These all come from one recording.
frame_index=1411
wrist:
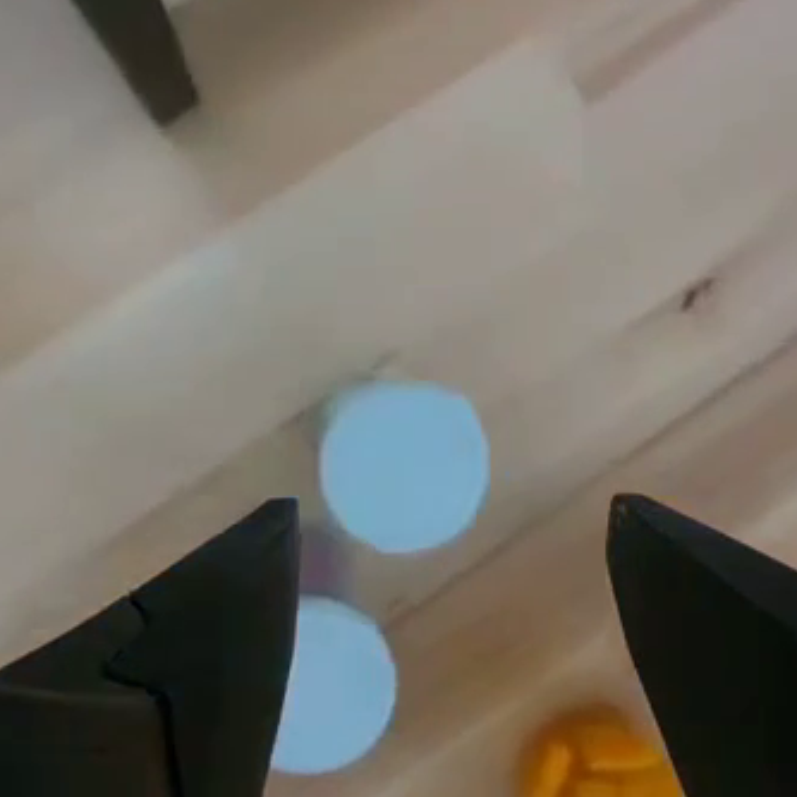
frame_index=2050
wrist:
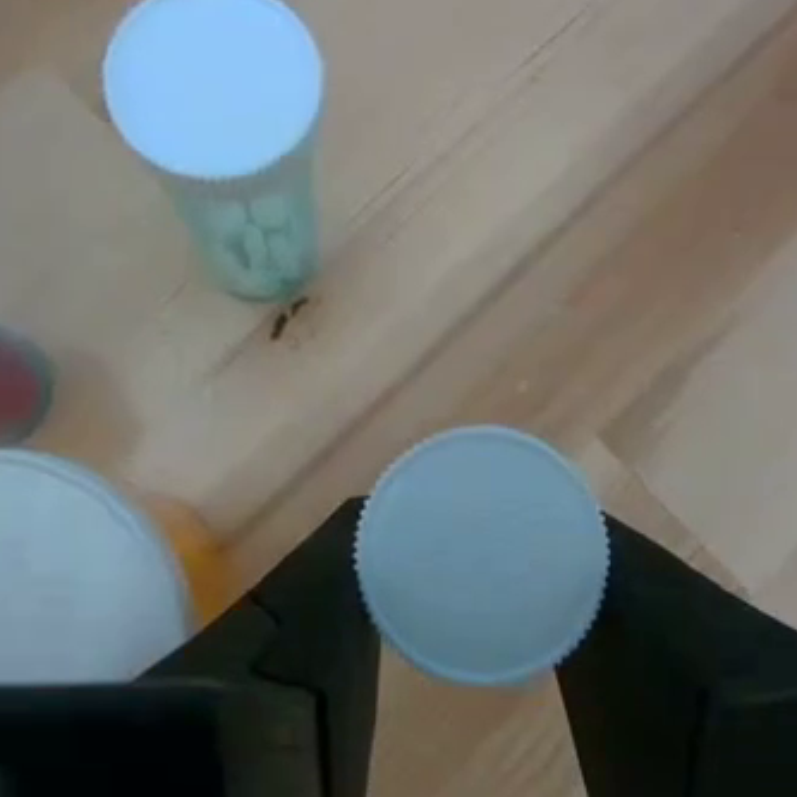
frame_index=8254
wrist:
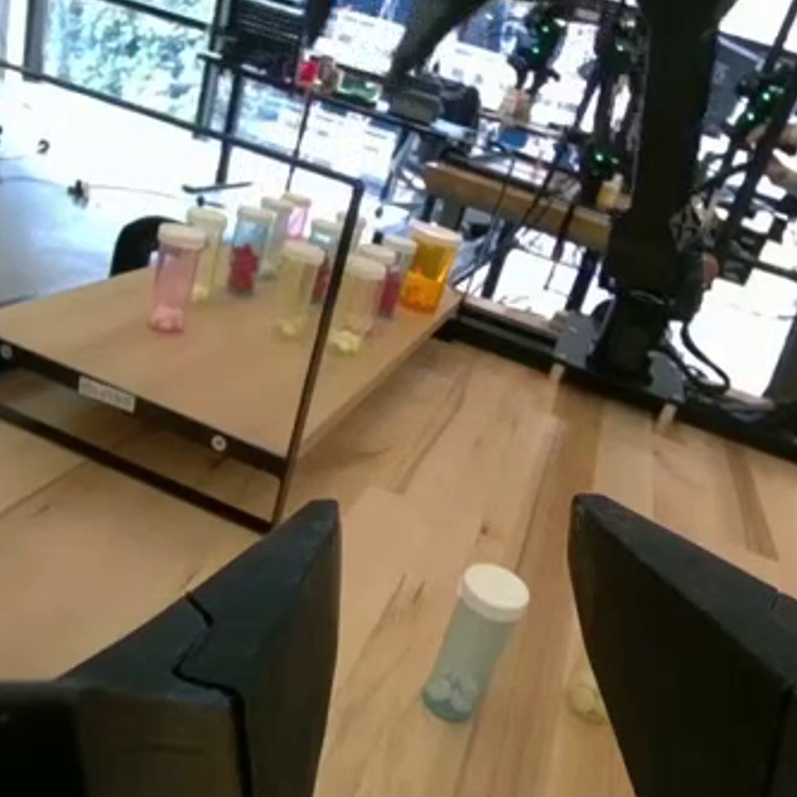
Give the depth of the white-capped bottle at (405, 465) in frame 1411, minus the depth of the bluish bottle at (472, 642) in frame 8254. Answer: -18.9 cm
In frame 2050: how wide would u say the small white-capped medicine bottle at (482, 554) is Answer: 2.6 cm
